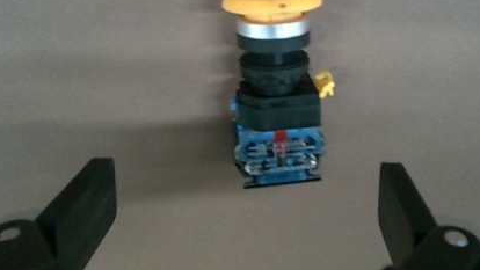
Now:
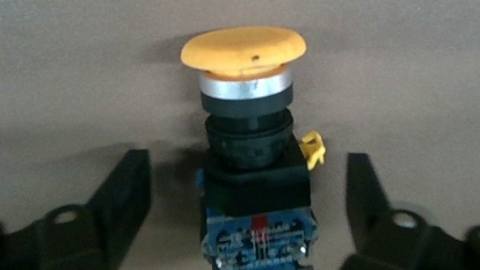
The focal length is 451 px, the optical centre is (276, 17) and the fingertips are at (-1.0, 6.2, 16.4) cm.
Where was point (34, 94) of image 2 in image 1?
[101, 33]
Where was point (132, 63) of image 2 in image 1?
[182, 10]
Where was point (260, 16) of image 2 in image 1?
out of view
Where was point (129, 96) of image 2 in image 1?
[178, 36]
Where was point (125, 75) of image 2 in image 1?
[176, 19]
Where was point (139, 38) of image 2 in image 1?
out of view
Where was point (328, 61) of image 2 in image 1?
[339, 16]
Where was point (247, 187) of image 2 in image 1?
[271, 109]
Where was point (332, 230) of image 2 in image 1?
[337, 146]
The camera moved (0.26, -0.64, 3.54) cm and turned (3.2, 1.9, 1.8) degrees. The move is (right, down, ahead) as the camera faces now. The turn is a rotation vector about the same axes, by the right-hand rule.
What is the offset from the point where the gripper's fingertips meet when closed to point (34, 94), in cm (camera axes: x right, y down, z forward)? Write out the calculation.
In image 1: (101, 33)
Lens distortion: small
Corrected for the turn = (101, 33) rotated by (-3.2, -1.9, -1.8) degrees = (84, 65)
Disparity in x = 84 - 34 = 50 px
Pixels from centre = 84 - 276 = -192 px
Depth = (focal length * move right - pixels from centre * move ahead) / disparity = (451 * 0.26 - (-192) * 3.54) / 50 = (117.26 - (-679.68)) / 50 = 796.94 / 50 = 15.9 cm
Right of the camera = (x - centre x) * depth / focal length = (34 - 276) * 15.9 / 451 = -8.5 cm
Down from the camera = (y - centre y) * depth / focal length = (94 - 17) * 15.9 / 451 = 2.7 cm
Offset = (right, down, depth) - fingertips = (-8.5, 2.7, 15.9) - (-1.0, 6.2, 16.4) = (-7.5, -3.5, -0.5) cm
Between the fingers? no
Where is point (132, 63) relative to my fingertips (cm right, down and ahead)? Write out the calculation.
In image 1: (182, 10)
Lens distortion: small
Corrected for the turn = (182, 10) rotated by (-3.2, -1.9, -1.8) degrees = (166, 38)
Disparity in x = 166 - 132 = 34 px
Pixels from centre = 166 - 276 = -110 px
Depth = (focal length * move right - pixels from centre * move ahead) / disparity = (451 * 0.26 - (-110) * 3.54) / 34 = (117.26 - (-389.4)) / 34 = 506.66 / 34 = 14.9 cm
Right of the camera = (x - centre x) * depth / focal length = (132 - 276) * 14.9 / 451 = -4.8 cm
Down from the camera = (y - centre y) * depth / focal length = (63 - 17) * 14.9 / 451 = 1.5 cm
Offset = (right, down, depth) - fingertips = (-4.8, 1.5, 14.9) - (-1.0, 6.2, 16.4) = (-3.8, -4.7, -1.5) cm
Between the fingers? no
